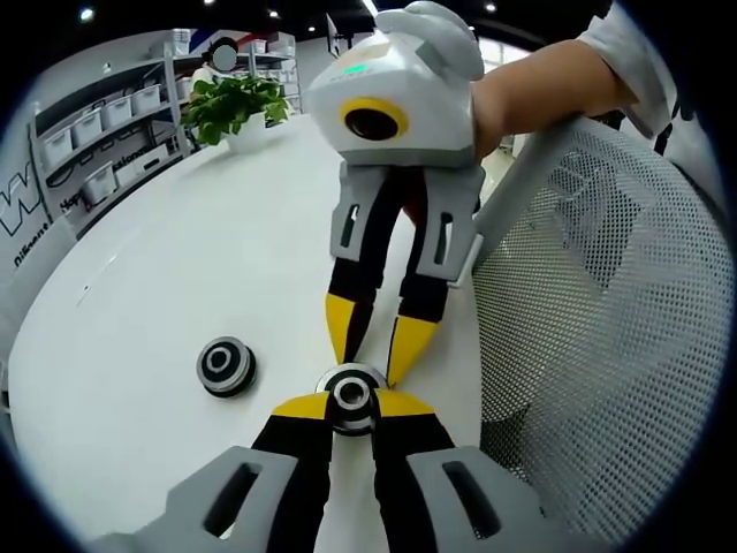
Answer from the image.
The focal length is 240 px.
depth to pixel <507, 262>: 8.3 in
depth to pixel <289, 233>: 10.6 in
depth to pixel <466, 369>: 5.8 in
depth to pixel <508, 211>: 8.6 in
